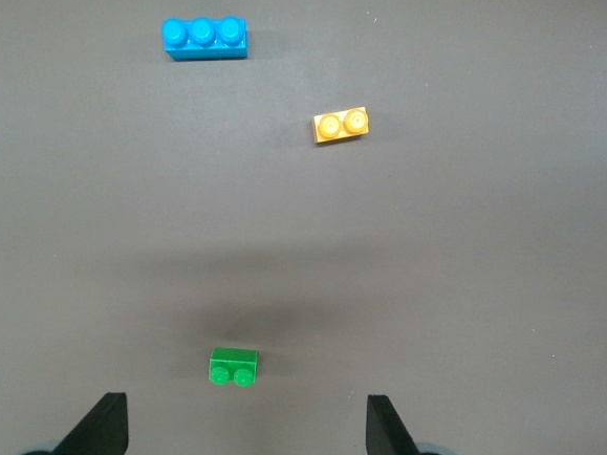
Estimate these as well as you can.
How far vertically does the block at [202, 38] sit from the gripper's forward line, in the gripper's own frame? (in m)
up 0.274m

Do you need to move left to be aligned with the block at [202, 38]? Answer yes or no.
yes

What distance along the pointing axis separates the jaws from the block at [202, 38]? (in m)
0.315m

